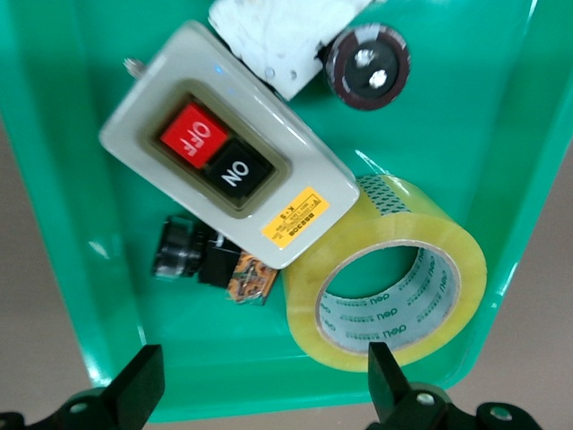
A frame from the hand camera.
<question>So how far away from us is the switch box at (224, 161) in this picture?</question>
<answer>~13.7 cm.</answer>
<question>ok so point (535, 26) and point (161, 69), which one is further away from the camera in this shot</question>
<answer>Point (535, 26).</answer>
<question>Say the depth of point (456, 180).</question>
<answer>~21.0 cm.</answer>
<question>Camera-wise, point (172, 375) or point (62, 99), which is closer?</question>
<answer>Point (62, 99).</answer>
<question>is the camera less than 31 cm away from point (289, 165)
True or false?</question>
<answer>True.</answer>
